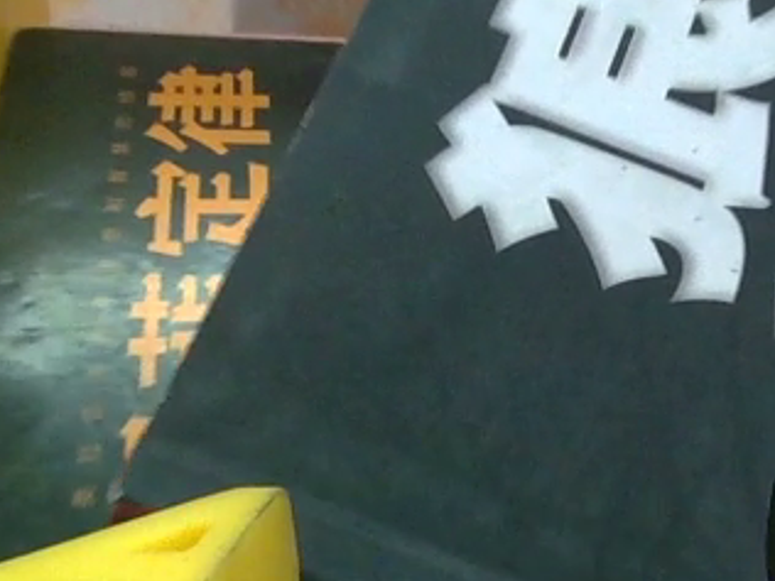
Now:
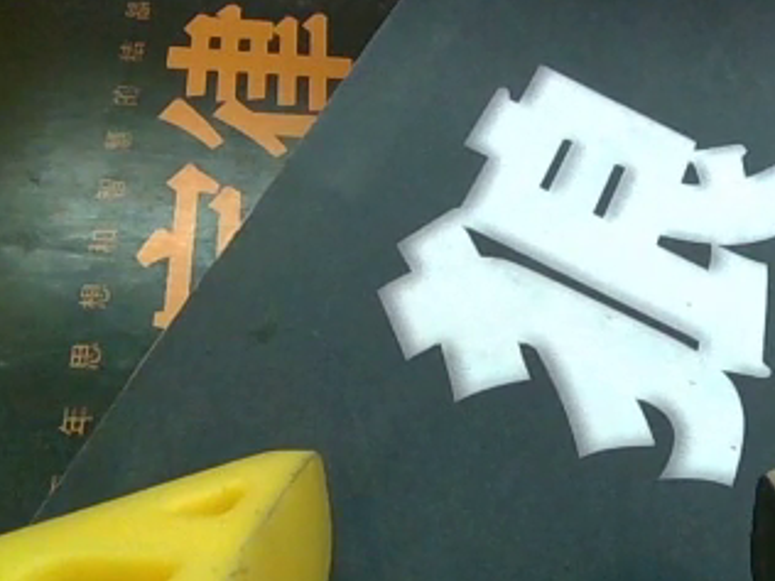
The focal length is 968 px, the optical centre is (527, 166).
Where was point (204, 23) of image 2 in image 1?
[171, 78]
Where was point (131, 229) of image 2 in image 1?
[131, 199]
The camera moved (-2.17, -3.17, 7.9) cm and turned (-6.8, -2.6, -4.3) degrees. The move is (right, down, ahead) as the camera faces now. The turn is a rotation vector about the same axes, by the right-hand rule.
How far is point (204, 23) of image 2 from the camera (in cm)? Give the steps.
Match in image 1: (171, 78)
Lens distortion: small
Corrected for the turn = (171, 78) rotated by (6.8, 2.6, 4.3) degrees = (226, -62)
Parallax in y = -62 - 23 = -85 px
Pixels from centre = -62 - 166 = -228 px
Depth = (focal length × move down - pixels from centre × move ahead) / parallax = (968 × (-3.17) - (-228) × 7.9) / (-85) = (-3068.56 - (-1801.2)) / (-85) = -1267.36 / (-85) = 14.9 cm
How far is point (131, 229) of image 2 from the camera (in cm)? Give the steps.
Match in image 1: (131, 199)
Lens distortion: small
Corrected for the turn = (131, 199) rotated by (6.8, 2.6, 4.3) degrees = (183, 57)
Parallax in y = 57 - 229 = -172 px
Pixels from centre = 57 - 166 = -109 px
Depth = (focal length × move down - pixels from centre × move ahead) / parallax = (968 × (-3.17) - (-109) × 7.9) / (-172) = (-3068.56 - (-861.1)) / (-172) = -2207.46 / (-172) = 12.8 cm
